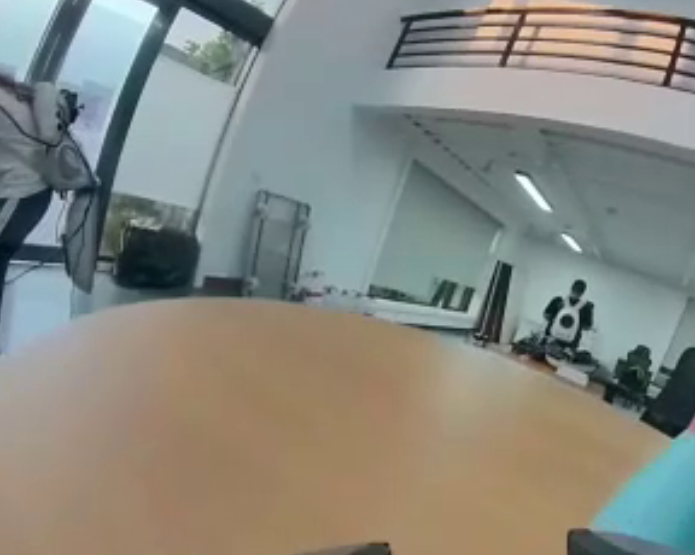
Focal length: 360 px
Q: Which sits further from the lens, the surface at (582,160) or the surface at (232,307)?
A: surface at (582,160)
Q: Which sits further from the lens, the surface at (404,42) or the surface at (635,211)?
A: surface at (404,42)
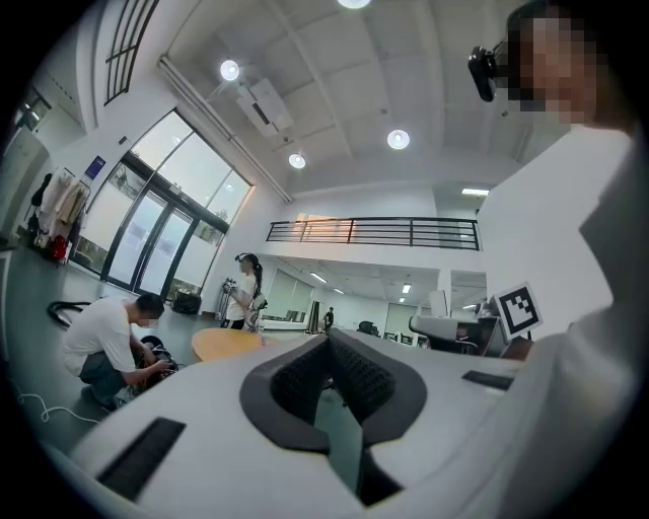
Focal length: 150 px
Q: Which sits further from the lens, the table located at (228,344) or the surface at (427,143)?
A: surface at (427,143)
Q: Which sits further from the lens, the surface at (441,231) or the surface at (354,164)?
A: surface at (354,164)
